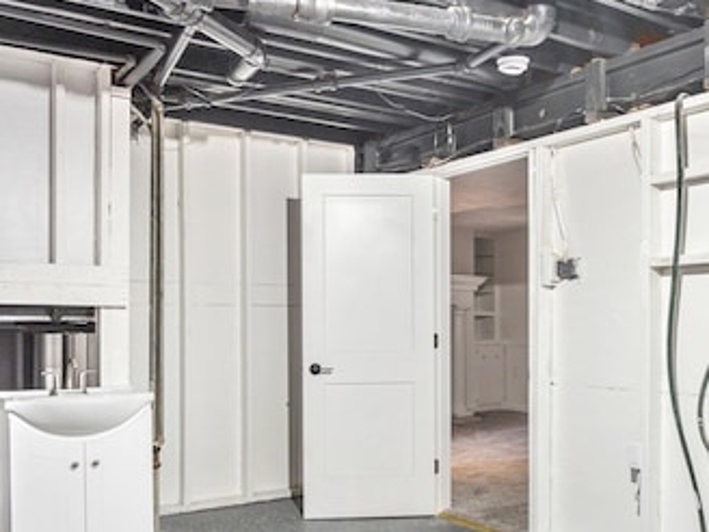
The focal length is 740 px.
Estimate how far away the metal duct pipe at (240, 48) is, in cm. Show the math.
Edges: (204, 14), (246, 83)
Real size ≈ 34.1 cm
Size in the image = √((246 − 204)² + (83 − 14)²) = 81 px
Depth = focal length × real size / size in the image = 740 × 34.1 / 81 = 311.5 cm
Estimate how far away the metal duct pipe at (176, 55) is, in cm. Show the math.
Edges: (190, 25), (153, 88)
Real size ≈ 31.9 cm
Size in the image = √((190 − 153)² + (88 − 25)²) = 73 px
Depth = focal length × real size / size in the image = 740 × 31.9 / 73 = 323.4 cm
